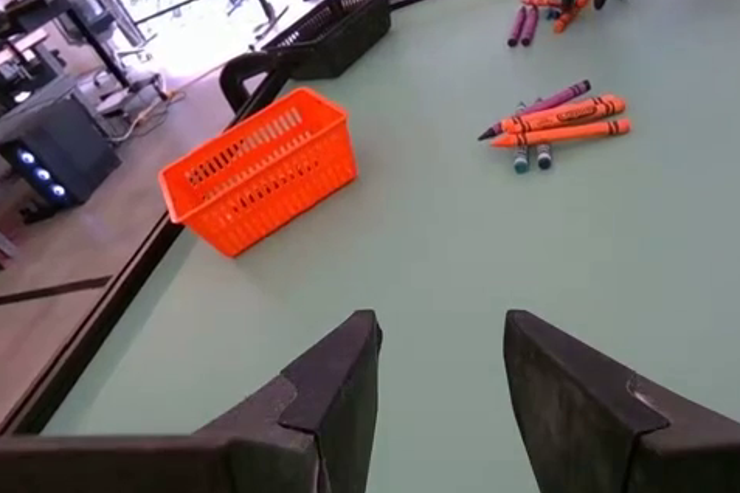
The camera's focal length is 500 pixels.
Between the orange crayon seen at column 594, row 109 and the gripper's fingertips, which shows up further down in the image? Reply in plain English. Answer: The gripper's fingertips are further down in the image.
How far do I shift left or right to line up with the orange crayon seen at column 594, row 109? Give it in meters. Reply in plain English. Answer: The lateral move that lines the hand up with the orange crayon seen at column 594, row 109 is 0.133 m to the right.
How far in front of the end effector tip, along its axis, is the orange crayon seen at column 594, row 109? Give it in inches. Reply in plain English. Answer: Depth-wise, along the approach, the orange crayon seen at column 594, row 109 lies in front of the fingers by 10.8 in.
